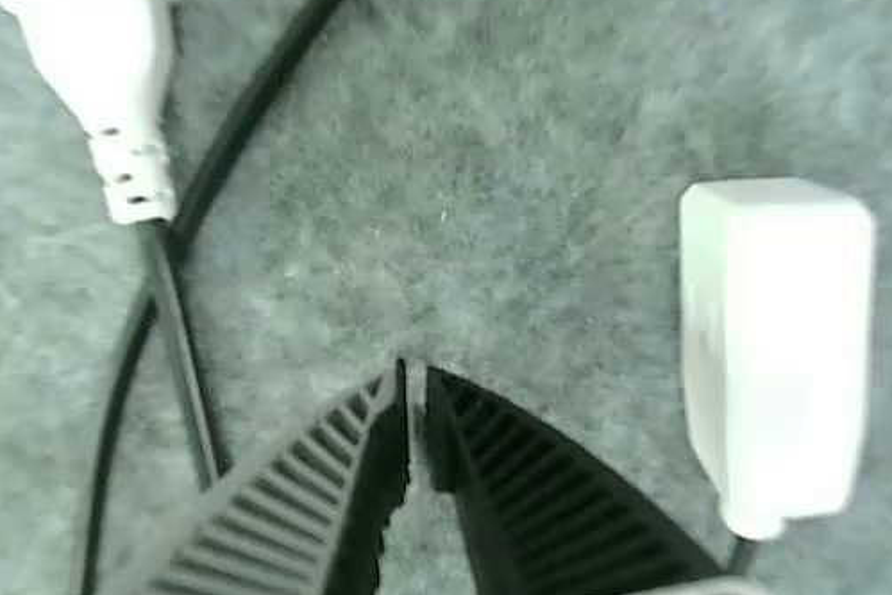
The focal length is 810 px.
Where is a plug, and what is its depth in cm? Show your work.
Location: (95, 16)
Edge pixels: (44, 77), (170, 10)
Span in pixels = sqrt((170 - 44)^2 + (77 - 10)^2) = 143 px
Actual span ≈ 2.2 cm
Distance from the camera = focal length * actual span / span in pixels = 810 * 2.2 / 143 = 12.5 cm
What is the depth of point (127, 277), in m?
0.141
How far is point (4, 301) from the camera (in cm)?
14.0
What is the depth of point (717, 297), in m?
0.124
